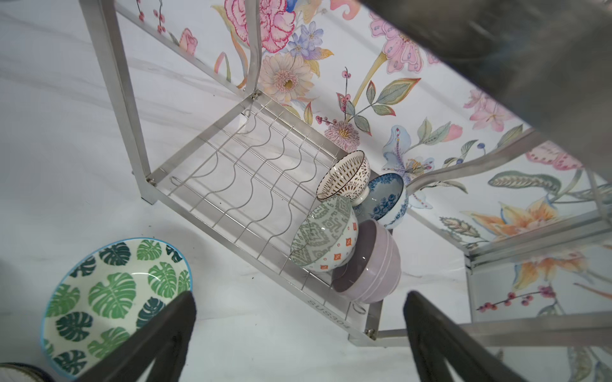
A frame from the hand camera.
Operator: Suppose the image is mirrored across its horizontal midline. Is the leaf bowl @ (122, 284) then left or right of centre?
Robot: Left.
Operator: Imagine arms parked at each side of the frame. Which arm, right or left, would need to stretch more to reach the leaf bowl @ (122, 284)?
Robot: Right.
